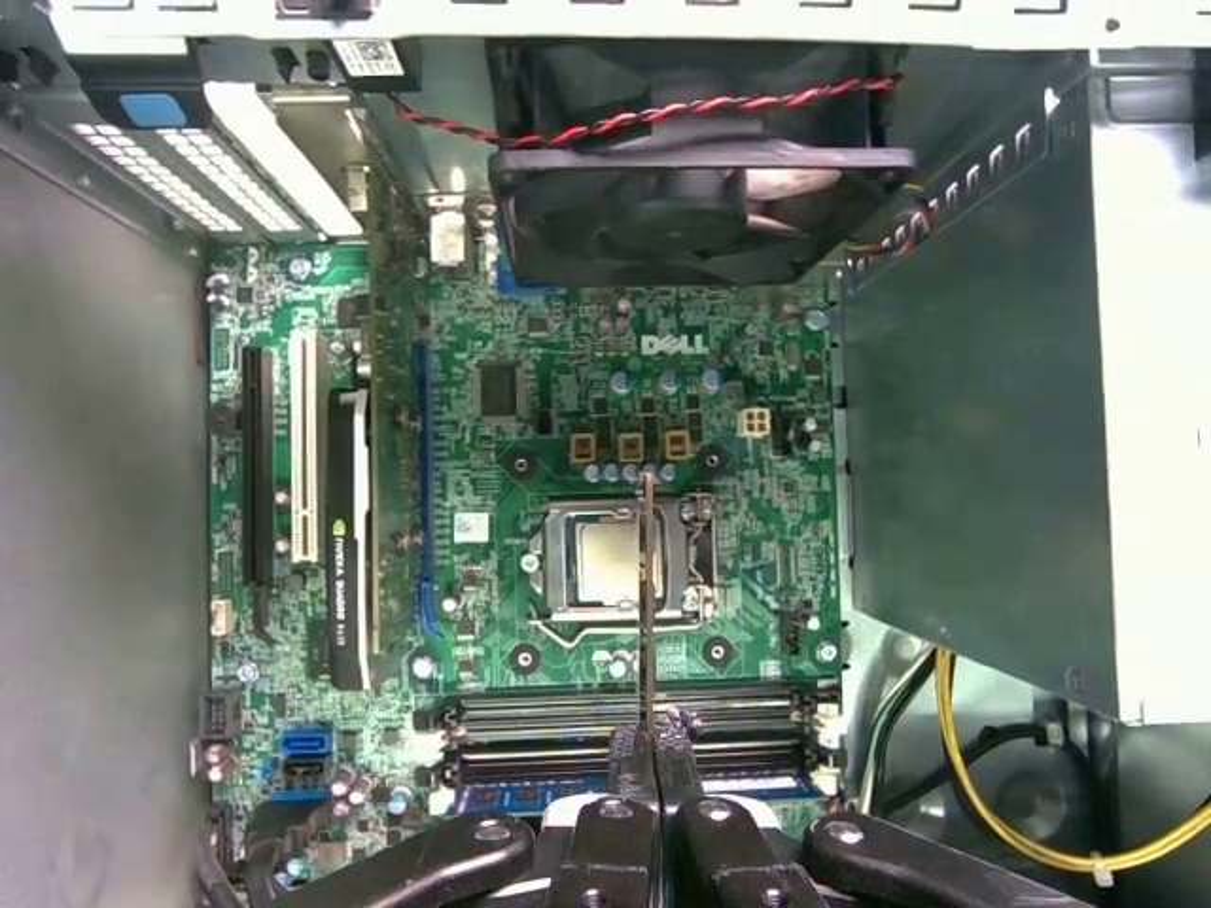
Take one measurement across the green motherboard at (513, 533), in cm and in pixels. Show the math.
Actual size ≈ 24.3 cm
Endpoints: (210, 543), (834, 524)
Size in the image = √((834 − 210)² + (543 − 524)²) = 624 px
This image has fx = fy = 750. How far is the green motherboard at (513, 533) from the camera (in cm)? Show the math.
Depth = focal length × actual size ÷ size in the image = 750 × 24.3 ÷ 624 = 29.2 cm
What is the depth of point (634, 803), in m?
0.118
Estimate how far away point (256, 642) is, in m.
0.285
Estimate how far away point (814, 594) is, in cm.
29.7
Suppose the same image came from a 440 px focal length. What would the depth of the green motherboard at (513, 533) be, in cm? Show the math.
Depth = focal length × actual size ÷ size in the image = 440 × 24.3 ÷ 624 = 17.1 cm
